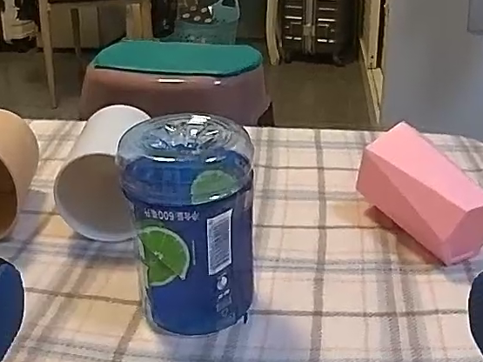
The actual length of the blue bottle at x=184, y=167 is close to 0.123m.
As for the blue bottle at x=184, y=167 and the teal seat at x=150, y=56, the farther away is the teal seat.
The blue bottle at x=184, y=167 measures 0.060m across.
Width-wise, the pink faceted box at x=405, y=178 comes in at 0.057m.
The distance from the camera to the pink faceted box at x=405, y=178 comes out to 0.352m.
